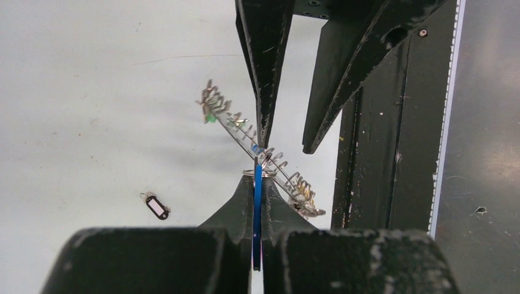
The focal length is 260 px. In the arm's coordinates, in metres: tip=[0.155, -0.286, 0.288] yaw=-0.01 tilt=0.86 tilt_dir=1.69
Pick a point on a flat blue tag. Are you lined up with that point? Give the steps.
Flat blue tag: pixel (257, 208)
Going straight down, the gripper lands at: (286, 155)
Gap right in the picture: about 0.007 m (measured parallel to the ground, though from here the point appears left of the landing spot)
Gap up in the picture: about -0.002 m
Picture right, in the arm's axes = (cos(yaw), sin(yaw)) = (cos(-0.01), sin(-0.01)) = (1.000, -0.010)
Picture up, in the arm's axes = (-sin(yaw), cos(yaw)) = (0.010, 1.000)
Move = gap right * picture right + gap up * picture up = 0.007 * (1.000, -0.010) + (-0.002) * (0.010, 1.000) = (0.007, -0.002) m
Target = tip + move = (0.155, -0.286) + (0.007, -0.002) = (0.162, -0.288) m
Length of the move = sqrt(0.007^2 + (-0.002)^2) = 0.007 m
Lined up (within 0.02 m)? 0.007 < 0.02, so yes
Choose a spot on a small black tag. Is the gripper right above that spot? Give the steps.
Small black tag: pixel (156, 207)
Going straight down, the gripper lands at: (286, 155)
Gap right in the picture: about -0.224 m
Gap up in the picture: about -0.090 m
Picture right, in the arm's axes = (cos(yaw), sin(yaw)) = (cos(-0.01), sin(-0.01)) = (1.000, -0.010)
Picture up, in the arm's axes = (-sin(yaw), cos(yaw)) = (0.010, 1.000)
Move = gap right * picture right + gap up * picture up = -0.224 * (1.000, -0.010) + (-0.090) * (0.010, 1.000) = (-0.225, -0.088) m
Target = tip + move = (0.155, -0.286) + (-0.225, -0.088) = (-0.070, -0.374) m
Length of the move = sqrt((-0.225)^2 + (-0.088)^2) = 0.242 m
Lined up (within 0.02 m)? 0.242 >= 0.02, so no
